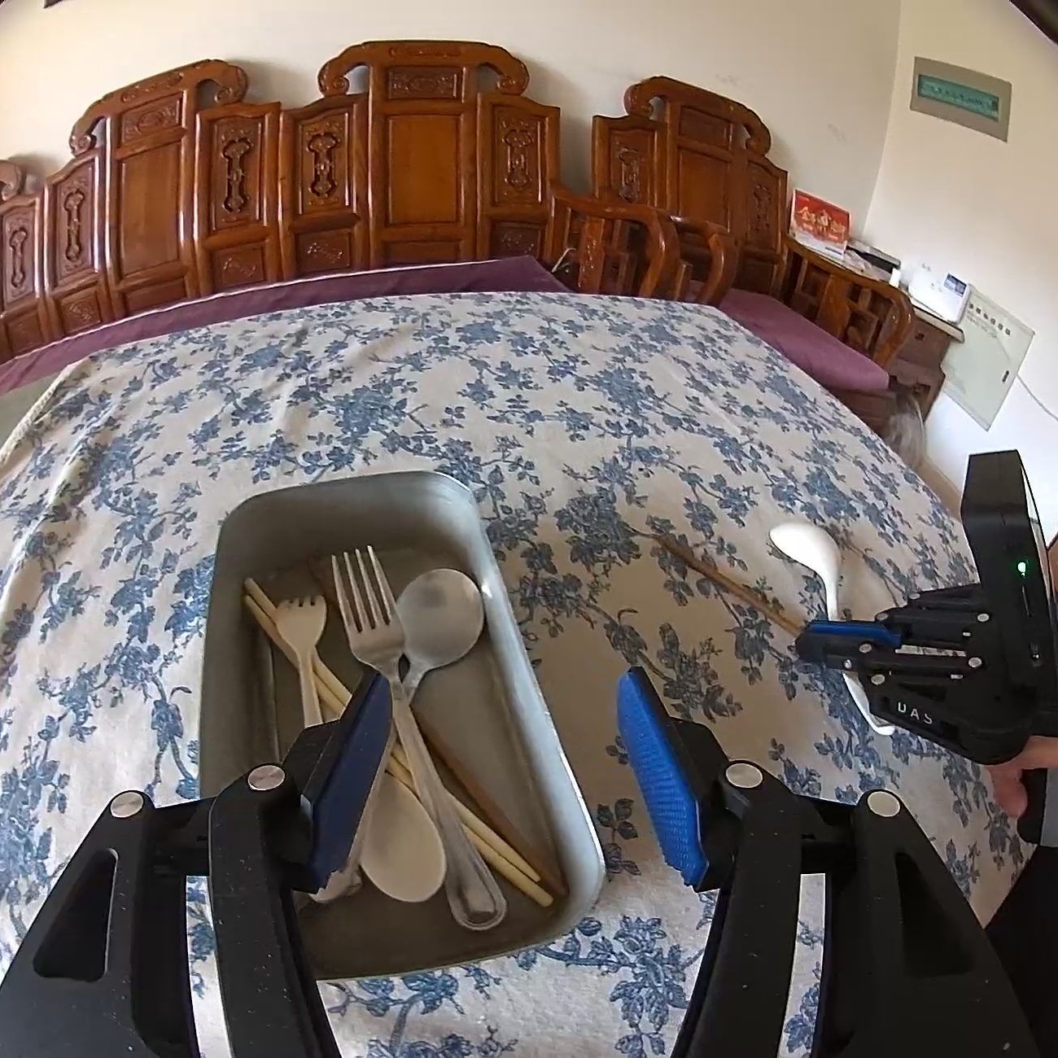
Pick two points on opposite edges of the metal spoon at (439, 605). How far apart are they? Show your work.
True size ≈ 4.8 cm
Opposite edges: (436, 570), (446, 665)
Size in pixels = sqrt((446 - 436)^2 + (665 - 570)^2) = 96 px
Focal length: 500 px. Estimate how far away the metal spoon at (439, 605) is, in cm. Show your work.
Depth = focal length * true size / size in pixels = 500 * 4.8 / 96 = 25.0 cm
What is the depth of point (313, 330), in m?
0.49
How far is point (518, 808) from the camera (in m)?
0.19
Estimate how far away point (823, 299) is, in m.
1.14
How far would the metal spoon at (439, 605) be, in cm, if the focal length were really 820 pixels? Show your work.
Depth = focal length * true size / size in pixels = 820 * 4.8 / 96 = 41.0 cm
